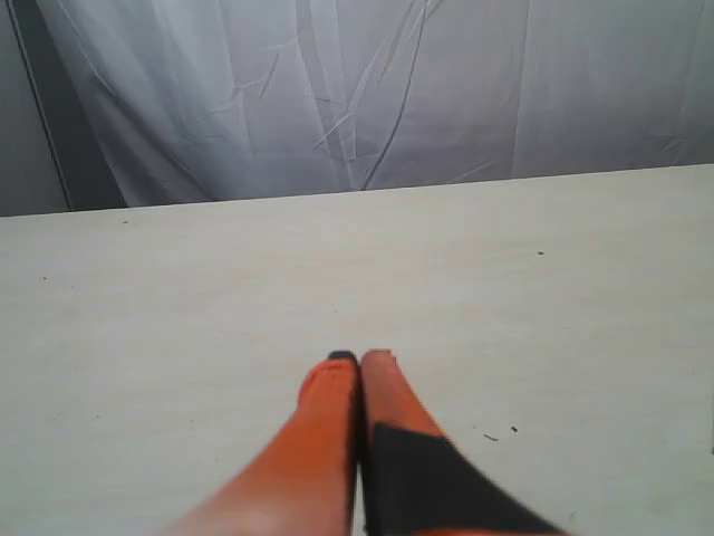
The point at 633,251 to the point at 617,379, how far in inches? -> 8.0 inches
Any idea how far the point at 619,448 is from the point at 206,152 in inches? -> 26.5 inches
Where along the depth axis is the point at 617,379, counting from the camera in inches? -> 15.5 inches
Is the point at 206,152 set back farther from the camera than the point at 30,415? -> Yes
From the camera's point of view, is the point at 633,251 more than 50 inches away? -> No
